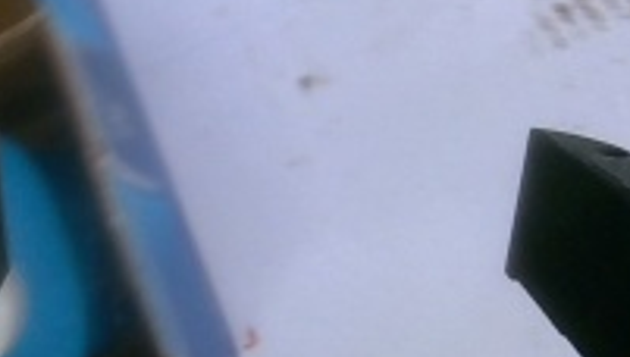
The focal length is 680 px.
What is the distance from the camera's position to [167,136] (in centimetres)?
34.8

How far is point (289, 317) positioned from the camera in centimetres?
35.8

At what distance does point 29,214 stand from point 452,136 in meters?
0.234

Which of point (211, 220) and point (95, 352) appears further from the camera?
point (211, 220)

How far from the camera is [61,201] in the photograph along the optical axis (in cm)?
20.3

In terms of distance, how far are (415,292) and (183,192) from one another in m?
0.129

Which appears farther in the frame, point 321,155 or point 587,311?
point 321,155

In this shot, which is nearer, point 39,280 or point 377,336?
point 39,280

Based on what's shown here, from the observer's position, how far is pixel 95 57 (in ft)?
0.798

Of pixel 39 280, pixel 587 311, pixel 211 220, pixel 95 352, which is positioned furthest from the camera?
pixel 211 220

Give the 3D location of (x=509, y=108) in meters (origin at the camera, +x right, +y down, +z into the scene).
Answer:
(0.096, -0.036, 0.367)

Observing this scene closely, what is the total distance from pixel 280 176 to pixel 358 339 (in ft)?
0.302

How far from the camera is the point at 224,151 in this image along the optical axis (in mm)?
352

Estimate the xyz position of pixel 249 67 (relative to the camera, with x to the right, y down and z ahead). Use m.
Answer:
(-0.035, -0.058, 0.352)

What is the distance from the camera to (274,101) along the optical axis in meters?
0.354

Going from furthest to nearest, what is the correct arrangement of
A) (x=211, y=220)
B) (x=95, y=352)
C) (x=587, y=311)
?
1. (x=211, y=220)
2. (x=95, y=352)
3. (x=587, y=311)

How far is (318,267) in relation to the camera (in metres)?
0.359

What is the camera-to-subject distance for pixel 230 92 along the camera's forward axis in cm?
35.1

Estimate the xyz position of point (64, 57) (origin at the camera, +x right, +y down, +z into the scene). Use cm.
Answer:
(-7.1, -3.4, 18.3)

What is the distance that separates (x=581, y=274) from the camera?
3.84 inches

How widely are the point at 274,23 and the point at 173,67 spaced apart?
0.057m

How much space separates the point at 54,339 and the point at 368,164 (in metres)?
0.209

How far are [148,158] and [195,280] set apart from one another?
59mm
